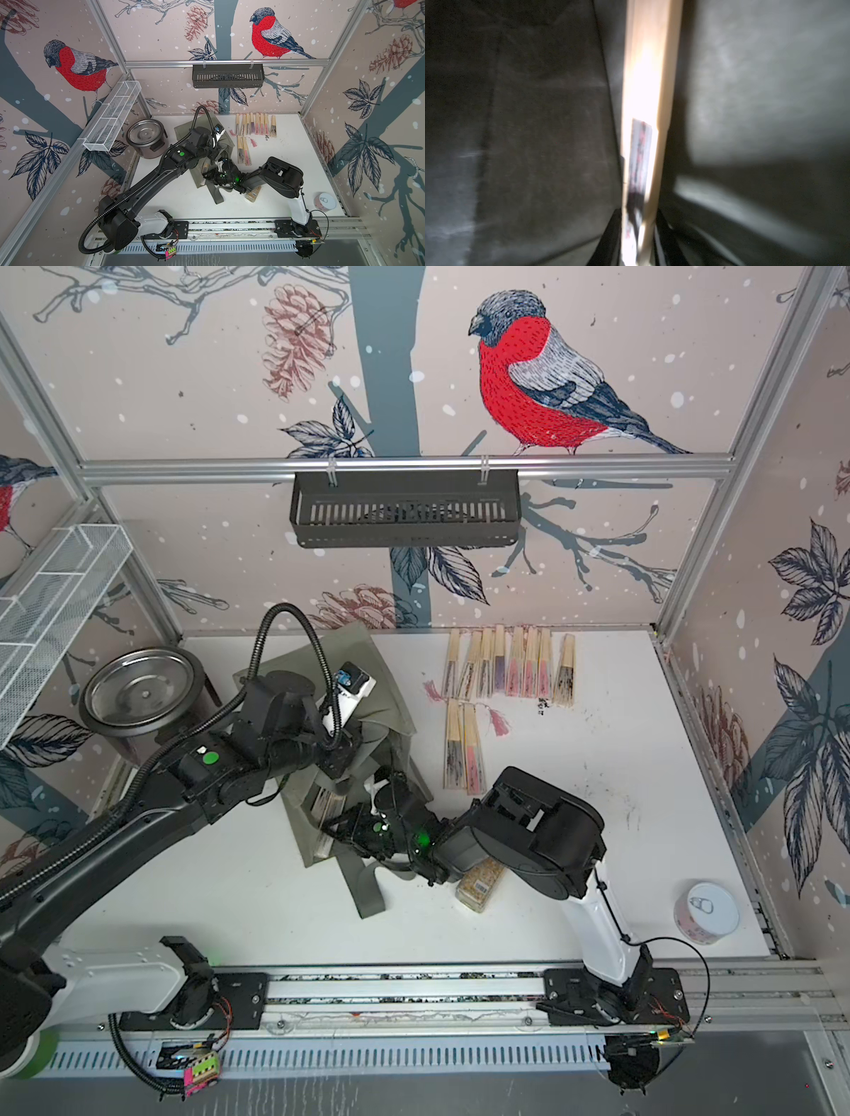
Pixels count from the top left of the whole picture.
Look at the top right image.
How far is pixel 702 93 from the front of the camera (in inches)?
2.39

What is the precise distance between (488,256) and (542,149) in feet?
0.20

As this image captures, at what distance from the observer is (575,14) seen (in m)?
0.18

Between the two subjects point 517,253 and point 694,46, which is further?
point 517,253

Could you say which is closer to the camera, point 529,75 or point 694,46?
point 694,46

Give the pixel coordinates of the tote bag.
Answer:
(517, 114)

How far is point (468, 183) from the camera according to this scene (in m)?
0.09

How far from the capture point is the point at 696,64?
6.1cm

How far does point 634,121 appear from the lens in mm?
89

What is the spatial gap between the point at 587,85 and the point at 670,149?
0.11m

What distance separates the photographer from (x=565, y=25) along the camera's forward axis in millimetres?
169

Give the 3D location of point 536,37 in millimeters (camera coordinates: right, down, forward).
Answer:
(-99, -88, 148)

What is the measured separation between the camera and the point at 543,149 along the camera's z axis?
0.11 meters

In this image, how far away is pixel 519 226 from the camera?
9.0cm

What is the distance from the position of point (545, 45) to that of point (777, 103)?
18.4 cm

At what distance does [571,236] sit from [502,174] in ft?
0.20

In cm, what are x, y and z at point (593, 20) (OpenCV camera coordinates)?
(-5.3, -12.9, 18.5)

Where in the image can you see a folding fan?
(646, 68)

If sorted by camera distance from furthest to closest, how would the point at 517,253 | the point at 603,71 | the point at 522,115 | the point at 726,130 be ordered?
the point at 603,71
the point at 522,115
the point at 517,253
the point at 726,130
